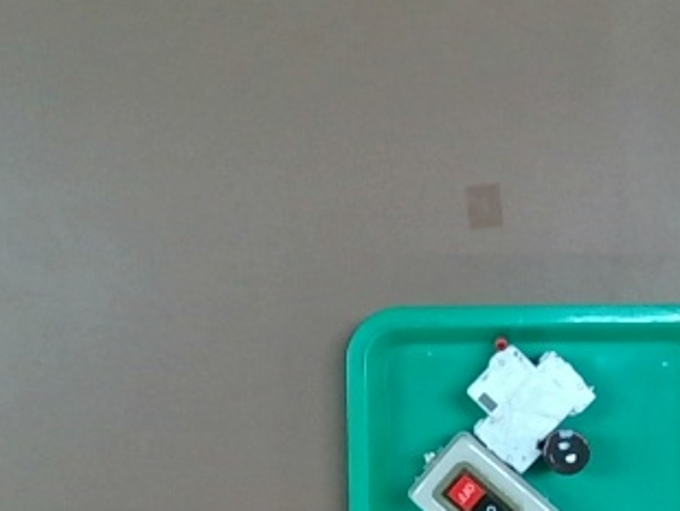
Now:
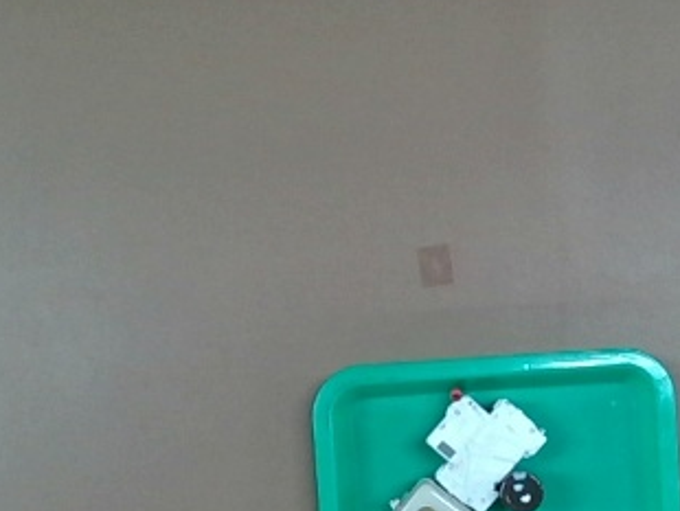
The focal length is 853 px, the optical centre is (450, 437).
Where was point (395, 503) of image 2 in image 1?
[430, 456]
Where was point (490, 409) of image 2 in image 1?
[536, 361]
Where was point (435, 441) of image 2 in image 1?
[476, 393]
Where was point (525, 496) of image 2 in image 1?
[570, 456]
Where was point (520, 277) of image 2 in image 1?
[575, 224]
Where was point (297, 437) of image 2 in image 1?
[327, 382]
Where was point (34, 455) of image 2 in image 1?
[44, 386]
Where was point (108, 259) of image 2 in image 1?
[134, 180]
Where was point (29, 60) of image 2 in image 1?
out of view
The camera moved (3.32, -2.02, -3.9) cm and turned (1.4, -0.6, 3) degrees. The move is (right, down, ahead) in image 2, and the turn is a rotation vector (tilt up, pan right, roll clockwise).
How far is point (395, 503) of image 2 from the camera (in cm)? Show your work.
In image 1: (430, 456)
Lens distortion: small
Corrected for the turn = (430, 456) rotated by (-1.4, 0.6, -3) degrees = (440, 478)
Disparity in x = 440 - 395 = 45 px
Pixels from centre = 440 - 450 = -10 px
Depth = (focal length × move right - pixels from centre × move ahead) / disparity = (853 × 3.32 - (-10) × (-3.9)) / 45 = (2831.96 - 39) / 45 = 2792.96 / 45 = 62.1 cm
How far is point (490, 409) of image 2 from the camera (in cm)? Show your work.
In image 1: (536, 361)
Lens distortion: small
Corrected for the turn = (536, 361) rotated by (-1.4, 0.6, -3) degrees = (541, 377)
Disparity in x = 541 - 490 = 51 px
Pixels from centre = 541 - 450 = 91 px
Depth = (focal length × move right - pixels from centre × move ahead) / disparity = (853 × 3.32 - 91 × (-3.9)) / 51 = (2831.96 - (-354.9)) / 51 = 3186.86 / 51 = 62.5 cm
